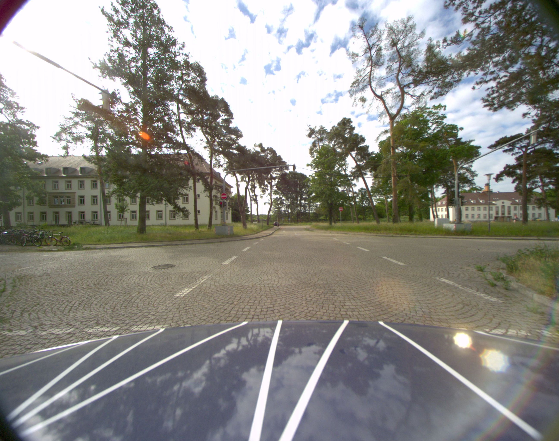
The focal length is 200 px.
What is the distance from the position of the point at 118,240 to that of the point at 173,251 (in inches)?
265

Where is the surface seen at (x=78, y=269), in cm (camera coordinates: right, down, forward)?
(-748, 172, 727)

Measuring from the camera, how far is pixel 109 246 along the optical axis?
1319cm

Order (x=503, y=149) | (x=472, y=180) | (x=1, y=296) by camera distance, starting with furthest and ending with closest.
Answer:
(x=472, y=180)
(x=503, y=149)
(x=1, y=296)

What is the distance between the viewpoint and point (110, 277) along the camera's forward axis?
618 centimetres

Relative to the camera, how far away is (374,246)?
11948mm

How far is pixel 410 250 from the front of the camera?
33.1 ft

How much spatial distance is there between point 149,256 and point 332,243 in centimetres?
1080

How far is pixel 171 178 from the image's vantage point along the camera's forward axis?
16287 mm

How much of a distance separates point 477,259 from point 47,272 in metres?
16.4

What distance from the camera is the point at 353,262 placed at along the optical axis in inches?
293

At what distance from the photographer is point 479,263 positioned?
7339 millimetres

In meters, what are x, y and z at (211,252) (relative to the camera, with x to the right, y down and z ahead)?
(-3.67, 1.59, 10.41)

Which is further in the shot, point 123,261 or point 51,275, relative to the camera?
point 123,261

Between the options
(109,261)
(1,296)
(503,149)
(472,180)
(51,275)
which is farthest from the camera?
(472,180)

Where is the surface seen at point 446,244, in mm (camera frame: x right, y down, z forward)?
(10480, 1373, 12389)

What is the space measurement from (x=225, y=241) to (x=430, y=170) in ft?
105

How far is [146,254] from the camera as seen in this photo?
32.9 ft

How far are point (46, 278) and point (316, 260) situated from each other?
9186mm

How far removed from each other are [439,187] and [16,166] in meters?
84.7

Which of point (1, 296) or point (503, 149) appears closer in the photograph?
point (1, 296)

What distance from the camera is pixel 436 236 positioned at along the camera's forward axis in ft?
59.3

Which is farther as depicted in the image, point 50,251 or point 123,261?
point 50,251
